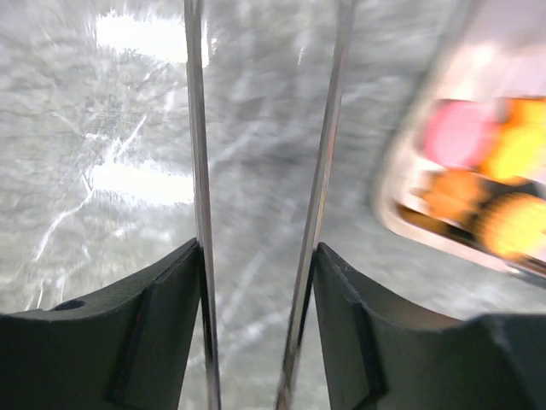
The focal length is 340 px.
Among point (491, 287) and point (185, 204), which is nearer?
point (185, 204)

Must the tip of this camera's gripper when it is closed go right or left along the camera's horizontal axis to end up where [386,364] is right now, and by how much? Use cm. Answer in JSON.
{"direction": "right", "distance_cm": 2.5}

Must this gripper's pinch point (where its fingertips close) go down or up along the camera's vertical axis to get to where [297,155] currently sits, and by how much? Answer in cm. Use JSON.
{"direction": "up", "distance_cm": 5.2}

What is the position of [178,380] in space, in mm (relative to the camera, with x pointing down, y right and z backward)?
(59, -32, -114)

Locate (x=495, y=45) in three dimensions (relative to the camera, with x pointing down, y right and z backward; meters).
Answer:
(-0.102, 0.141, -0.208)

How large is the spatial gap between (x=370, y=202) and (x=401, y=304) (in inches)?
6.63

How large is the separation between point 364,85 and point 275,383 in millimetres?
261

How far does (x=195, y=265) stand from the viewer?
134 mm

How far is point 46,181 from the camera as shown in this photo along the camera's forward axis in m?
0.213

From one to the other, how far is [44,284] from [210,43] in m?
0.205

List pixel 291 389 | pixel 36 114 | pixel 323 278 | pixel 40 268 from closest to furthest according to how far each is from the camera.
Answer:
1. pixel 323 278
2. pixel 36 114
3. pixel 40 268
4. pixel 291 389

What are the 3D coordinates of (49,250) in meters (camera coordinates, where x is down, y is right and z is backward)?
(0.031, -0.156, -0.232)

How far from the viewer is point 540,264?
10.96 inches

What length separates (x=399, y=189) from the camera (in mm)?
239

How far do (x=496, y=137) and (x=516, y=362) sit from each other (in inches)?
9.38

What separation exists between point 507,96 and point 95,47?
0.856 ft

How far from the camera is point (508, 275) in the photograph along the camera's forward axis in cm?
28.2

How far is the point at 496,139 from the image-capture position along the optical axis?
0.731 ft

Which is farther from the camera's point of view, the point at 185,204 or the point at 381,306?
the point at 185,204

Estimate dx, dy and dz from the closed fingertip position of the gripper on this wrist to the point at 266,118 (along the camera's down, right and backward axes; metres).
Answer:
(-0.074, 0.003, -0.063)

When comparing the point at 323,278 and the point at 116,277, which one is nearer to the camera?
the point at 323,278

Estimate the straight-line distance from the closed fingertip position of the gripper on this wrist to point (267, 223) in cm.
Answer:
9.2

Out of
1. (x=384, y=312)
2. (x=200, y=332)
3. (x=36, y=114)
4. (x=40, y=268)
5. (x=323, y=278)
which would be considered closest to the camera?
(x=384, y=312)

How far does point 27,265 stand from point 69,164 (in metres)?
0.085

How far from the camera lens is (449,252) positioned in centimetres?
25.6

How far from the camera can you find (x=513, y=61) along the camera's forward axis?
21.3 cm

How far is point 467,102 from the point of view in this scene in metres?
0.213
